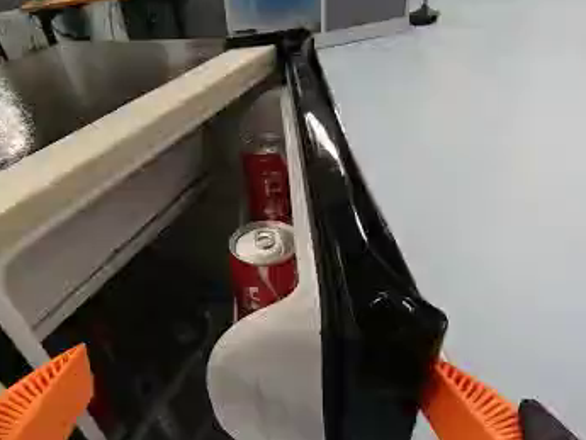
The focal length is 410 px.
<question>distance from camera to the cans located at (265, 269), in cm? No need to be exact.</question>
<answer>51 centimeters or so.</answer>
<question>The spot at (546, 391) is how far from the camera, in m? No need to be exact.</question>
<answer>Estimated at 0.95 meters.</answer>
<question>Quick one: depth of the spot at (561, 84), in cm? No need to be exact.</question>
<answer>Somewhere near 269 centimeters.</answer>
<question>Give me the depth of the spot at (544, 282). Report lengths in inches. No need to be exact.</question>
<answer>Depth: 50 inches.</answer>
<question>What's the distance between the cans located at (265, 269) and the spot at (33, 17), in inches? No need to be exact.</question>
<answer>Straight line: 128 inches.</answer>
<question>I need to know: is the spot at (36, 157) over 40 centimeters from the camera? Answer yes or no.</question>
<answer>no</answer>
